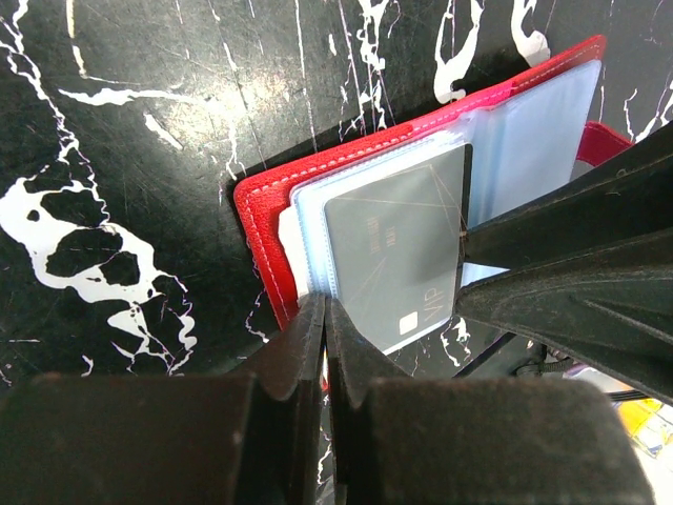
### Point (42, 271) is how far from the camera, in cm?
9.8

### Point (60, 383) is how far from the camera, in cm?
3.4

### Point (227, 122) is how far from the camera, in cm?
10.7

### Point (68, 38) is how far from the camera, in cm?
8.2

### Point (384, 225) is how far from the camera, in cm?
13.8

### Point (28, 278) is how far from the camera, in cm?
9.7

